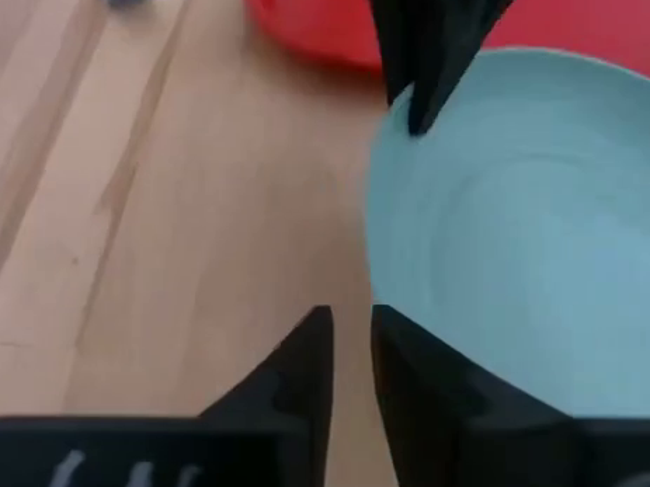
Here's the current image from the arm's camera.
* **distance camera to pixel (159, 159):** 0.244 meters
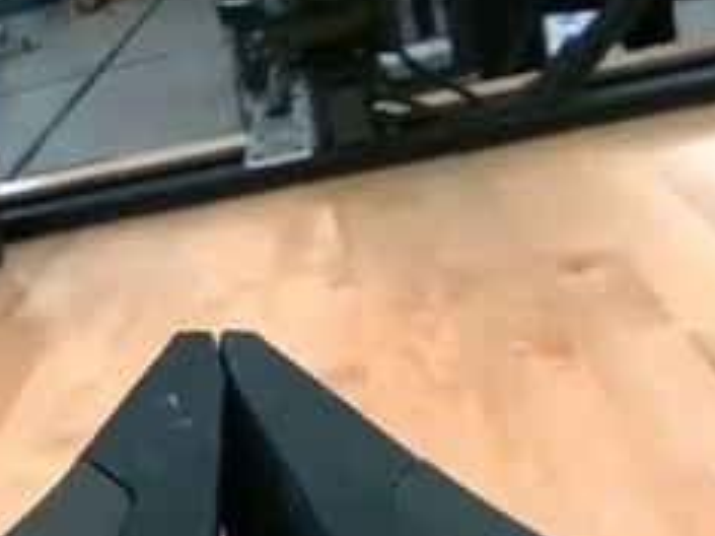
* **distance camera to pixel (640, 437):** 0.411 meters
